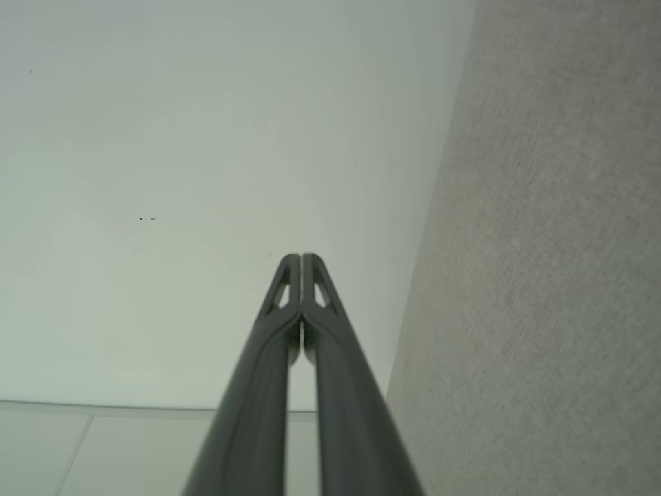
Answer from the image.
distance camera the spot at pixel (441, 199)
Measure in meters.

0.341 m

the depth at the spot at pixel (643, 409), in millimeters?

142 mm

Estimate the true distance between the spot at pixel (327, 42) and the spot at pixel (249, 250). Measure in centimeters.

33.0 cm

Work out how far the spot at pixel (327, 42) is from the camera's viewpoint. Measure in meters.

0.426 m

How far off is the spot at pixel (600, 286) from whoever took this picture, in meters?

0.162 m

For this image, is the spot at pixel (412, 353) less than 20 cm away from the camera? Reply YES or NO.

NO

